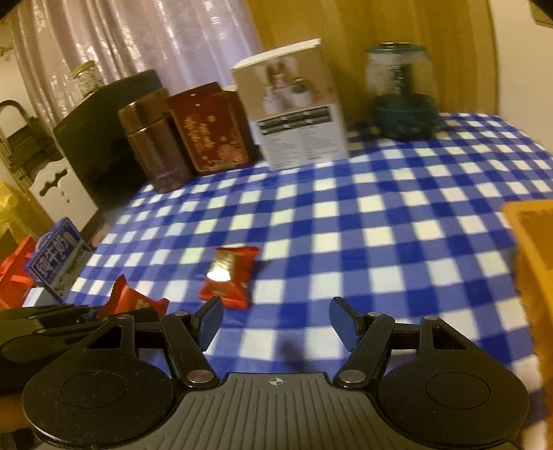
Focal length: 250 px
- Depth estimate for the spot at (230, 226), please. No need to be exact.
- 33 centimeters.
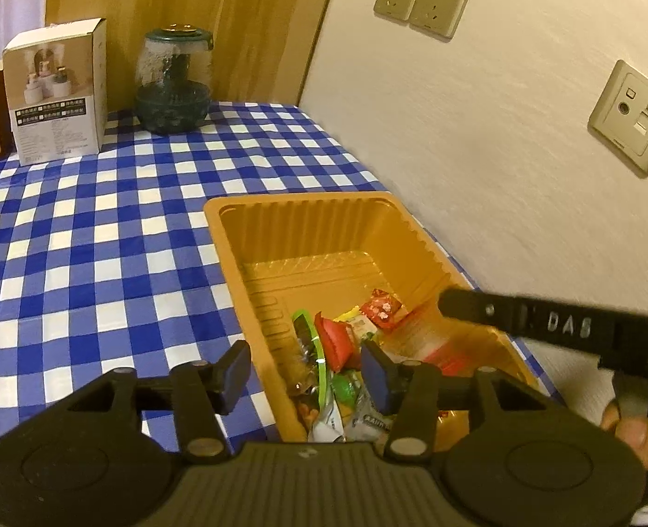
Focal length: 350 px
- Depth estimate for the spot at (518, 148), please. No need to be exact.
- 34 centimeters.
